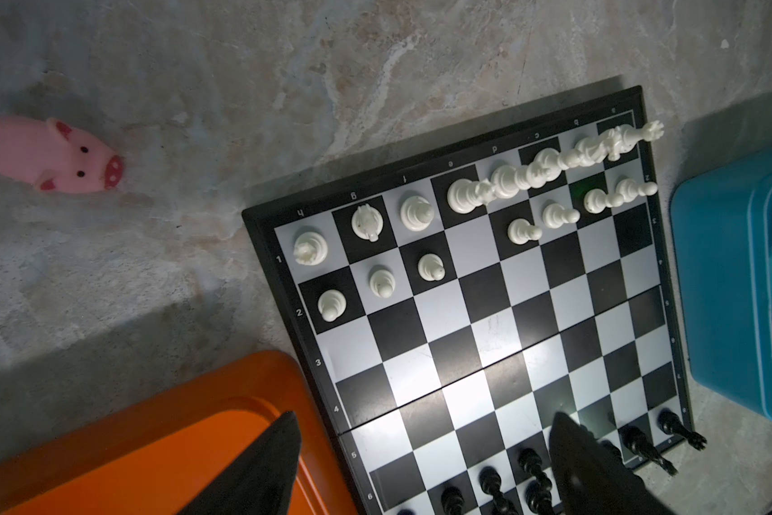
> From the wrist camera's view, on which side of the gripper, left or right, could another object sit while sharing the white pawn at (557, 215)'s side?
Right
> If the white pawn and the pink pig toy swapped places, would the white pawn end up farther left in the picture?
Yes
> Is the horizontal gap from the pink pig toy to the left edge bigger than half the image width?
No
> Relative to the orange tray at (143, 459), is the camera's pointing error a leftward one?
No
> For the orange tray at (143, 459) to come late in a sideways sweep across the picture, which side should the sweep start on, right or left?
Right
